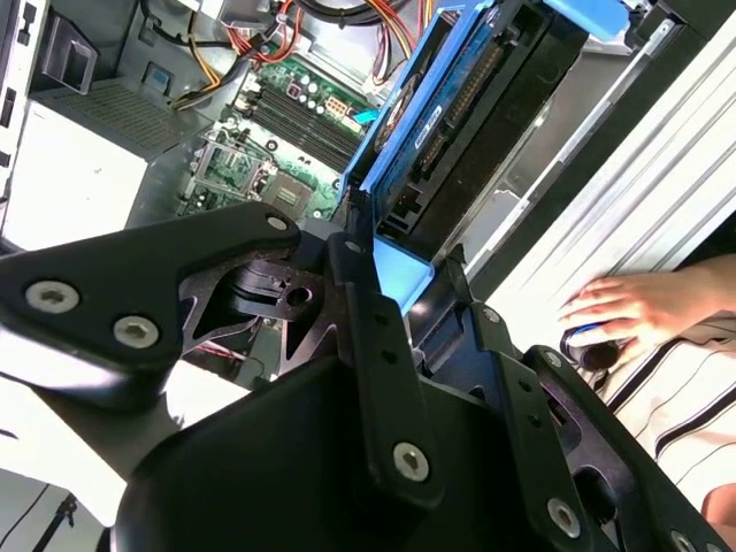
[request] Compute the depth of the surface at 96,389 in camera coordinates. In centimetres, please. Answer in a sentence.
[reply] Relative to the camera, the surface at 96,389 sits at a depth of 6.3 cm.
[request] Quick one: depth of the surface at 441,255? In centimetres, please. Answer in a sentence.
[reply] The range from the camera to the surface at 441,255 is 15.6 cm.
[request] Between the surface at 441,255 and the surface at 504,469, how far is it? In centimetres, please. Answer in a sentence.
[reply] Going straight from the surface at 504,469 to the surface at 441,255 covers 8.8 cm.
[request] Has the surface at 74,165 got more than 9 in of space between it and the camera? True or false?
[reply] True
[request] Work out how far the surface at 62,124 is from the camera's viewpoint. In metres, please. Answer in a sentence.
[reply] The distance between the lens and the surface at 62,124 is 0.301 m.
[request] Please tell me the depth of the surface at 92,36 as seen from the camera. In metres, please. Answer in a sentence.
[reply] The z-distance from the camera to the surface at 92,36 is 0.357 m.
